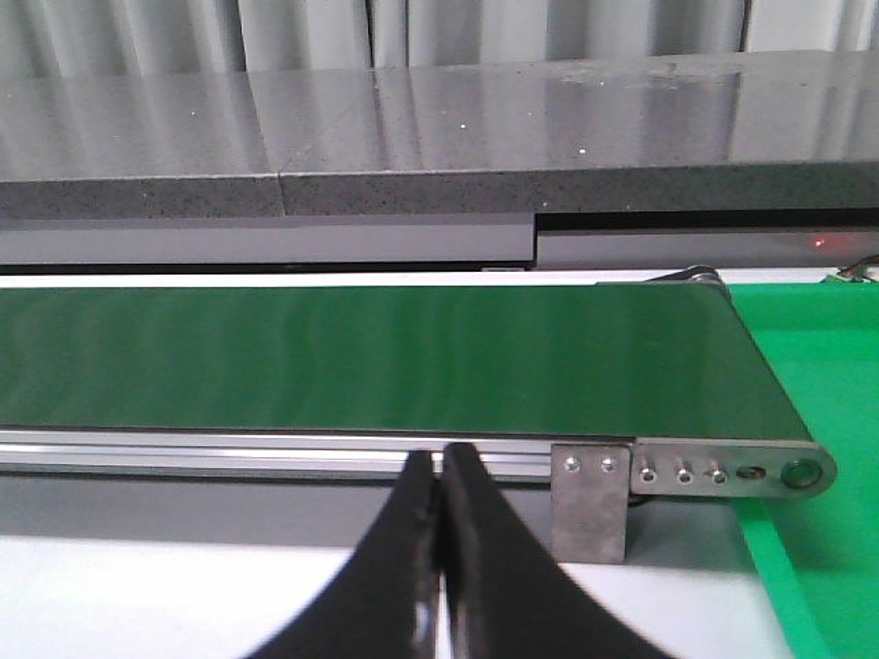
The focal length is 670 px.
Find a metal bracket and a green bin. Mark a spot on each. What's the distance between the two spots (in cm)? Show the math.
Metal bracket: at (592, 500), depth ≈ 30.1 cm
Green bin: at (812, 549), depth ≈ 31.4 cm
Gap in the image plane ≈ 10.7 cm
Depth gap = 31.4 - 30.1 = 1.3 cm
Distance = √(gap in the image plane² + depth gap²) = √(10.7² + 1.3²) = 10.8 cm
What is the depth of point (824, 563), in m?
0.306
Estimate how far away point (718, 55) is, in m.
1.055
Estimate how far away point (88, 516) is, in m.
0.366
